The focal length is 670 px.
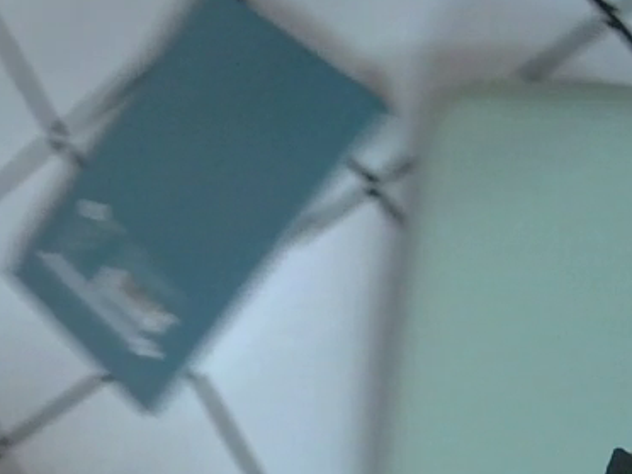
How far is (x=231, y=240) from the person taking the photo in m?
0.253

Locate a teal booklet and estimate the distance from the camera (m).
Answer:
(194, 242), 0.256 m

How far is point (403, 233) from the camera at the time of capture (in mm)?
252

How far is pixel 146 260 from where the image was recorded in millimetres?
260

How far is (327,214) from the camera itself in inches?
10.18

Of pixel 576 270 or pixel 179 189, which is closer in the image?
pixel 576 270

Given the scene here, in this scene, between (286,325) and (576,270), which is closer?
(576,270)

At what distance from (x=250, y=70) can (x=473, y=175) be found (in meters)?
0.100

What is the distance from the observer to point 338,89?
249 mm

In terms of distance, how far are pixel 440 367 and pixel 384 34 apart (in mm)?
130

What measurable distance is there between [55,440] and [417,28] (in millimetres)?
225

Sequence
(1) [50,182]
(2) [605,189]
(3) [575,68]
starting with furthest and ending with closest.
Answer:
1. (1) [50,182]
2. (3) [575,68]
3. (2) [605,189]

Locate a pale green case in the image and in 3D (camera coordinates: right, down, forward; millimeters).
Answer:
(532, 342), at (62, 30, 197)

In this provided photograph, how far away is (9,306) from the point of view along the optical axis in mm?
289

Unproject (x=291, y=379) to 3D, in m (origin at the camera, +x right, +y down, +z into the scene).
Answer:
(-0.010, 0.055, 0.257)

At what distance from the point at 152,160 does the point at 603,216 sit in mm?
163

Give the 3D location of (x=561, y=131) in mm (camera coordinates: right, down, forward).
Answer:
(70, -30, 199)

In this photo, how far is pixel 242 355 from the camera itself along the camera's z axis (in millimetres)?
262

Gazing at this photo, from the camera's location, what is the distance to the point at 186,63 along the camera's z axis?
0.263 metres
